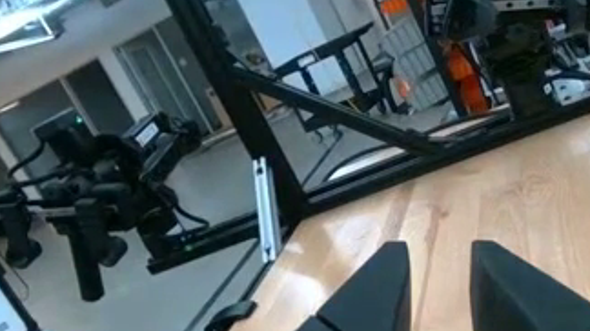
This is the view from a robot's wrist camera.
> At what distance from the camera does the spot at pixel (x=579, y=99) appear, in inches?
Somewhere near 26.7 in.
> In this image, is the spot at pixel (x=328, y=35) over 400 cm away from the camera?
yes
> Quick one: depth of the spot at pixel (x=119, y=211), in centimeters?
Maybe 92.9 cm.
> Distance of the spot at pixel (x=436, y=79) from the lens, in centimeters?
280.2 cm from the camera.
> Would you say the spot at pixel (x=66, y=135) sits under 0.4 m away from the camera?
no
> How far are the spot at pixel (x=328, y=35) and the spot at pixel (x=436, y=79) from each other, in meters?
Roughly 2.501 m.
